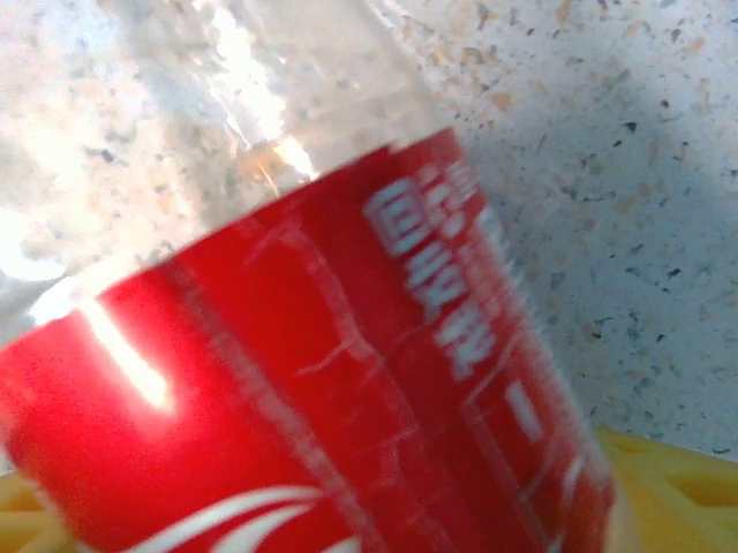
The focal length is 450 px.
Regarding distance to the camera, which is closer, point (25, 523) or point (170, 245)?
point (25, 523)

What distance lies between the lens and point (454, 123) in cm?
8.5

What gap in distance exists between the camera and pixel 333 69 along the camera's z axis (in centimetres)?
8.4

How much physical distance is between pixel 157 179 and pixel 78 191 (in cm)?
1.7

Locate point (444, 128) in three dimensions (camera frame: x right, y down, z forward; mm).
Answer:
(14, -29, 85)

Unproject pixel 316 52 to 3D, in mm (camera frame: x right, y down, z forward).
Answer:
(-10, -42, 83)

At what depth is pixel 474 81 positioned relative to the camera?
8.3cm

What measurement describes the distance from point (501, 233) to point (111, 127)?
0.261 ft

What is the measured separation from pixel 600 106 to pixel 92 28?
96 millimetres

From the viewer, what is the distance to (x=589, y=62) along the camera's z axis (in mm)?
81

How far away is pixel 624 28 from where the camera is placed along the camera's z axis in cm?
7.9

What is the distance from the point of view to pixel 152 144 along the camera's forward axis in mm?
89

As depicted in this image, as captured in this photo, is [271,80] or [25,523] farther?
[271,80]

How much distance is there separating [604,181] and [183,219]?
3.28 inches

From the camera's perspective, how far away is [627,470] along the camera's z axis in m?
0.07

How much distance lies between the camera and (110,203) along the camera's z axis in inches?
3.61

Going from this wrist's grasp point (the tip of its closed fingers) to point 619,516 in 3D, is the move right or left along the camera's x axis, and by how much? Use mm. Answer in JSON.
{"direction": "right", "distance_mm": 38}

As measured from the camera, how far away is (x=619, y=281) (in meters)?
0.09

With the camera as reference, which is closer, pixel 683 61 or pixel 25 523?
pixel 25 523

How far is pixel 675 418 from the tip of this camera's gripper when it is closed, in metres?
0.06

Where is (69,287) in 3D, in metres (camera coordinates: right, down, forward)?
(-0.065, 0.001, 0.096)

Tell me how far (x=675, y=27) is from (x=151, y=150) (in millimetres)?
100

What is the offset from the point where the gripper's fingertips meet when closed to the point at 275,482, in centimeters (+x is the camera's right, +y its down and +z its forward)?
(-1.1, -1.4, -4.6)
